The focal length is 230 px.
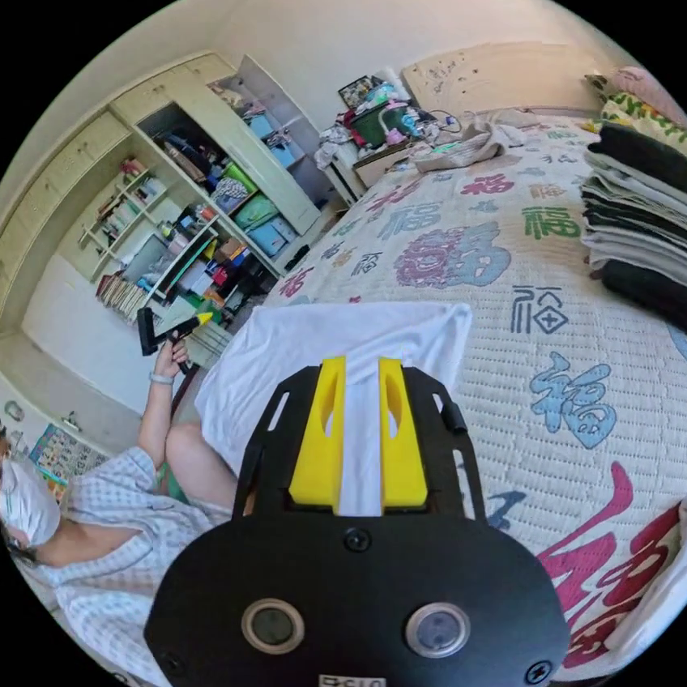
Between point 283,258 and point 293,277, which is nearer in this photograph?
point 293,277

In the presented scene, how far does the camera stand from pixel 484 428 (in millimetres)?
164

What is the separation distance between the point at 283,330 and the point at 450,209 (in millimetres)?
429

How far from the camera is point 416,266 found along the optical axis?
1.112ft

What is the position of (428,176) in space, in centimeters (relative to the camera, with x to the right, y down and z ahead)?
(25.4, -53.7, 58.9)

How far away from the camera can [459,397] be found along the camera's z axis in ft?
0.641

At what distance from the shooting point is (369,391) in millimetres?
259

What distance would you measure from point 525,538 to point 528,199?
49.0 cm

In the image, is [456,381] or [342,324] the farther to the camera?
[342,324]

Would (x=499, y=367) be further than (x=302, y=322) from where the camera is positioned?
No

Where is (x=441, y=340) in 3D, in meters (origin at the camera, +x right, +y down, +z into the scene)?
(0.110, -0.005, 0.242)

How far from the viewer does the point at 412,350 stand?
0.848ft

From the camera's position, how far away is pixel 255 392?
1.281 ft

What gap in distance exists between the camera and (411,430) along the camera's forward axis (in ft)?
0.241

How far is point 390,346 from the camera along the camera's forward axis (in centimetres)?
28.0

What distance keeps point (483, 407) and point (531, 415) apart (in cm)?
4.4

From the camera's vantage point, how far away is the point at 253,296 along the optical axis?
2.260 m

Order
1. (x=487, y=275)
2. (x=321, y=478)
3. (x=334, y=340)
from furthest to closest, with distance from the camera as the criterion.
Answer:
(x=334, y=340), (x=487, y=275), (x=321, y=478)

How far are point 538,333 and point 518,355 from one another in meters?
0.034

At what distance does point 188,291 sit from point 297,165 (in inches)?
69.80

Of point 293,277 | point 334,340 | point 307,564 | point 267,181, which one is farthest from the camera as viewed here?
point 267,181

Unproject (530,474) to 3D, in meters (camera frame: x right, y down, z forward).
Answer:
(0.143, 0.098, 0.119)

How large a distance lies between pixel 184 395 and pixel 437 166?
295.0 cm
